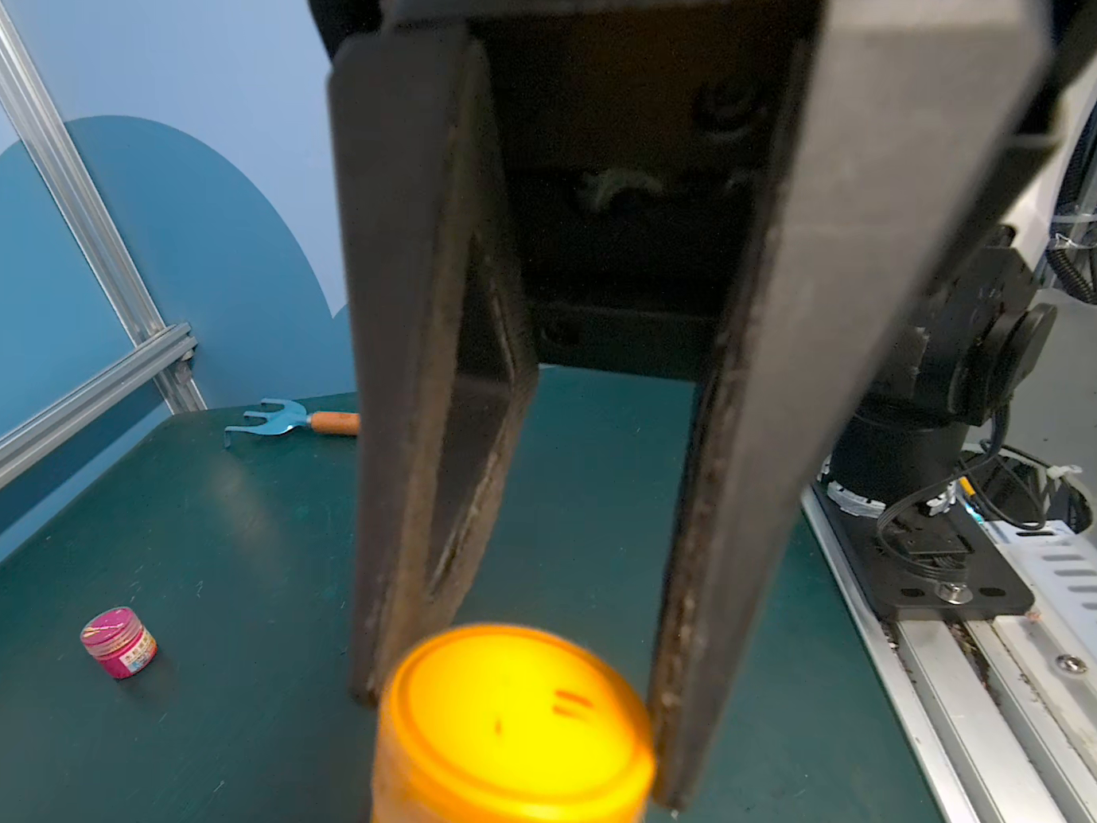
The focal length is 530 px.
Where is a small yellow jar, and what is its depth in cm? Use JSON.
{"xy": [511, 774], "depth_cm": 5.8}
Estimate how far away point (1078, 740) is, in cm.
22.9
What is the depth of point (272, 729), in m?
0.30
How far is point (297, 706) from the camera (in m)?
0.31
